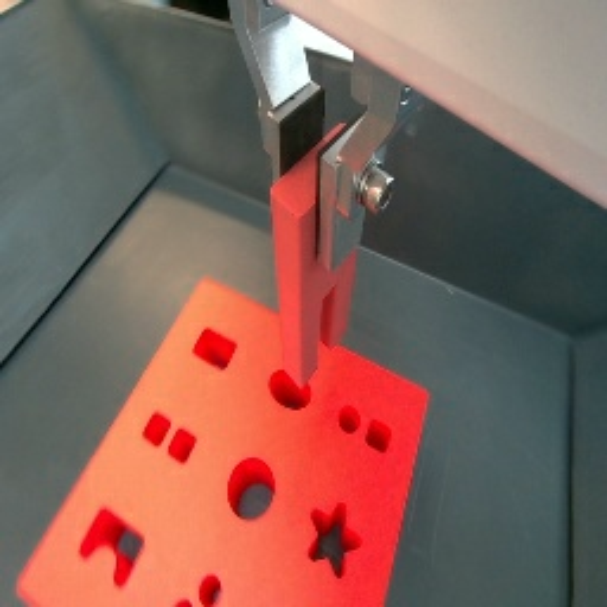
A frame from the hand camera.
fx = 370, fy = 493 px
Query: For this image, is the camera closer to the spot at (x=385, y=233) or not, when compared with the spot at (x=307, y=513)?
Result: no
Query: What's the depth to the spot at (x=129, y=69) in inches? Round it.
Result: 19 inches
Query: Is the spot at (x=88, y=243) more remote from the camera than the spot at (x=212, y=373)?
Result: yes
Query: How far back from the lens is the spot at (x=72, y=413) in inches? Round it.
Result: 14 inches
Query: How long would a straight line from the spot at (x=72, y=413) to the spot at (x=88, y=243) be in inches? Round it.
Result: 6 inches
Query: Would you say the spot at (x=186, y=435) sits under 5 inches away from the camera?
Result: no
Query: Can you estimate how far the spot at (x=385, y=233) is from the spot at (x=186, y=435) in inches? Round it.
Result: 11 inches
